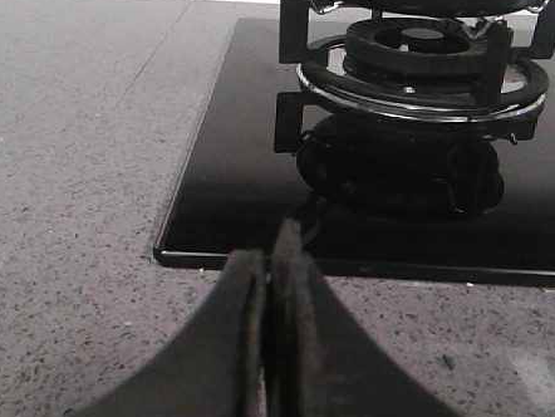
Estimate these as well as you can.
1. Is the spot at (310, 96) or the spot at (463, 0) the nearer one? Answer in a sentence.
Of the two, the spot at (310, 96) and the spot at (463, 0), the one nearest the camera is the spot at (463, 0).
2. Report the depth value at the spot at (183, 219). Answer in a sentence.
The spot at (183, 219) sits 27.5 cm from the camera.
3. Between the spot at (131, 278) and the spot at (42, 405), which is further from where the shot was taken? Answer in a sentence.
Checking the spot at (42, 405) against the spot at (131, 278), the farther from the camera turns out to be the spot at (131, 278).
4. Next, the distance between the spot at (42, 405) and the spot at (310, 96). Answer in a sentence.
Going straight from the spot at (42, 405) to the spot at (310, 96) covers 27.7 cm.
5. How much distance separates the camera from the spot at (519, 53)? Answer in a sentence.
From where the picture was taken, the spot at (519, 53) is about 46.4 cm away.
6. Looking at this photo, what's the depth of the spot at (143, 216)? Answer in a sentence.
Along the camera's viewing axis, the spot at (143, 216) is 28.2 cm out.
